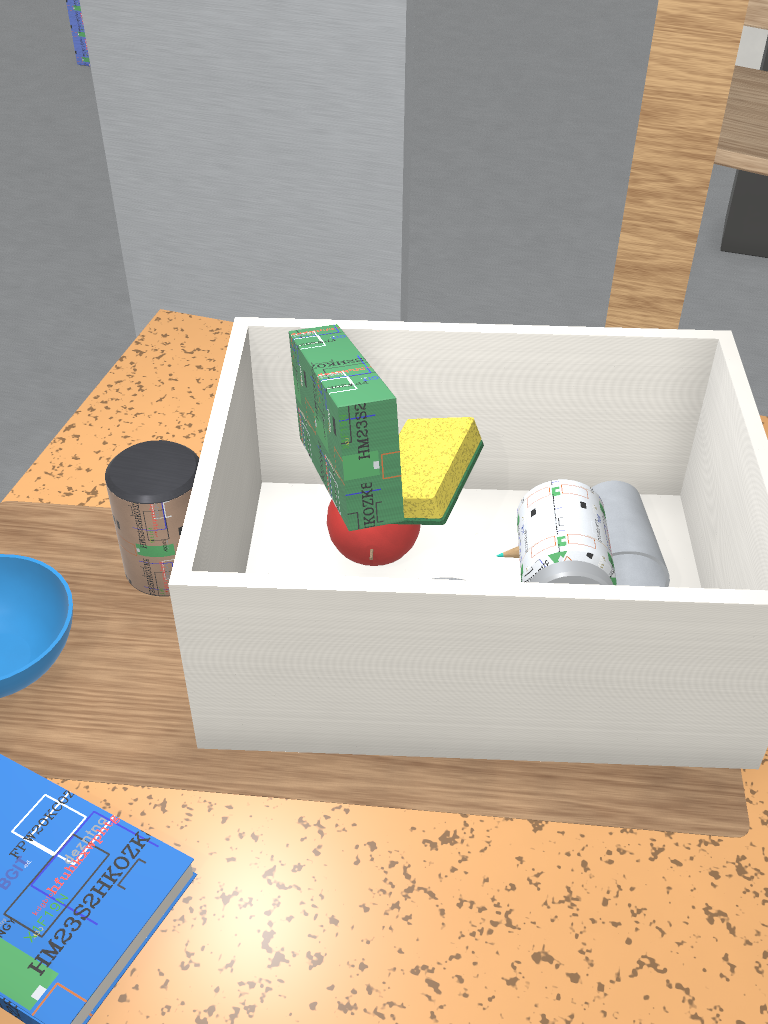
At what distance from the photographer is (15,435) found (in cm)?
216.9

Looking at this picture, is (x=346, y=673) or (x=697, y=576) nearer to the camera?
(x=346, y=673)

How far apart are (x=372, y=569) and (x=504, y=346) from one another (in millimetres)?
213

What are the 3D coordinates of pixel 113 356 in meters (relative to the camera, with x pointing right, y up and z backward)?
(-0.567, 0.326, -2.365)

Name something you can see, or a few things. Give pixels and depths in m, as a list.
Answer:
- can (150, 508): 0.848 m
- box (348, 426): 0.755 m

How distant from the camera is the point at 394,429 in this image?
2.511 feet

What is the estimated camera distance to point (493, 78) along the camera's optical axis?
3468 millimetres

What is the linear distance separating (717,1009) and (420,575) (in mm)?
395

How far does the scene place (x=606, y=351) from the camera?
909mm

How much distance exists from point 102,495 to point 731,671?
566mm

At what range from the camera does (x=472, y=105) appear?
3.318 meters

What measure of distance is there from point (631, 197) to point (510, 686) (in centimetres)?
142.2

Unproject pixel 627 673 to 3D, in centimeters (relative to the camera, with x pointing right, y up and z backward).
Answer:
(15.9, -10.5, -73.4)

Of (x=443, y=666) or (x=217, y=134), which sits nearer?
(x=443, y=666)

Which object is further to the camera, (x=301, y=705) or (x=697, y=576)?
(x=697, y=576)

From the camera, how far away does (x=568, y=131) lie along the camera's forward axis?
319.1 cm

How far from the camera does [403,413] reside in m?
0.960

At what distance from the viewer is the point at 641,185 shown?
1.938 meters
